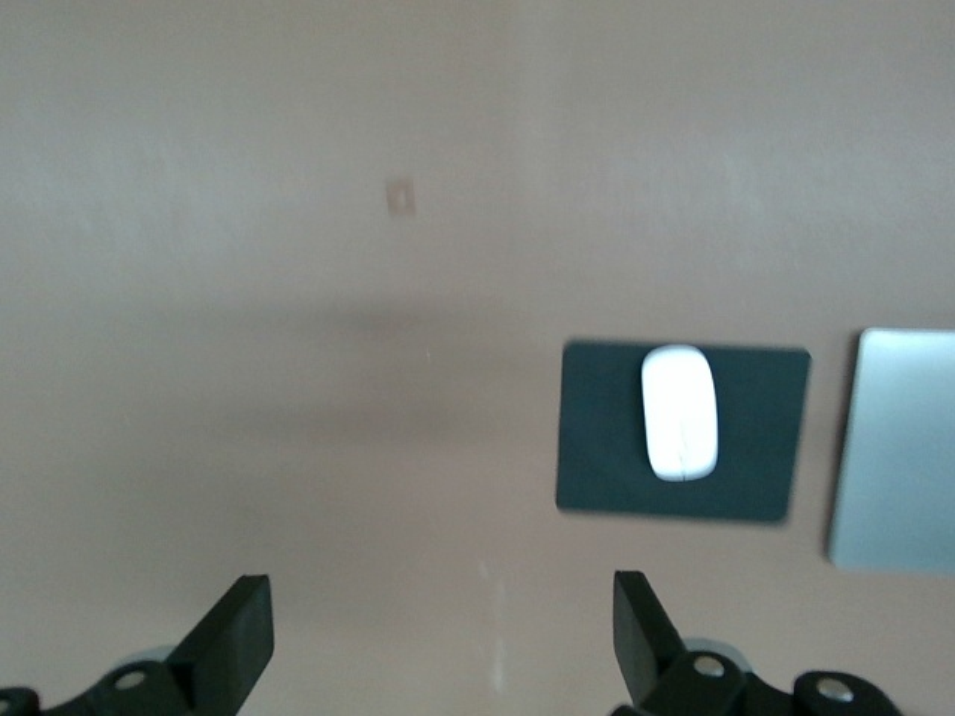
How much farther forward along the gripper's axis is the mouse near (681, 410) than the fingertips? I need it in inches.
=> The mouse near (681, 410) is 12.8 in ahead.
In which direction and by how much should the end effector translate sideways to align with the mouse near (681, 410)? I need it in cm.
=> Something like 17.8 cm to the right.
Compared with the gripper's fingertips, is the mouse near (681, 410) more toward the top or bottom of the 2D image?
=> The mouse near (681, 410) is closer to the top edge than the gripper's fingertips.
